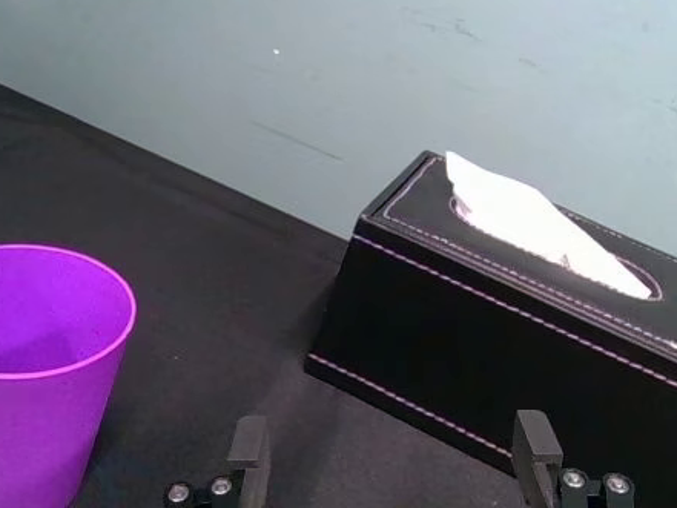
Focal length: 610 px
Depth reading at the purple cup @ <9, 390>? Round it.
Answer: 16 cm.
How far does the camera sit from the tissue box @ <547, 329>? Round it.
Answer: 26 cm or so.
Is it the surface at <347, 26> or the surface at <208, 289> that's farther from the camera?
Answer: The surface at <347, 26> is the farther one.
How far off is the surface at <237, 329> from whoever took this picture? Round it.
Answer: That's 33 cm.
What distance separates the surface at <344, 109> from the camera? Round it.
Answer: 67 cm or so.
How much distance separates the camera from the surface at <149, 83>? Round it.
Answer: The camera is 75 cm from the surface at <149, 83>.
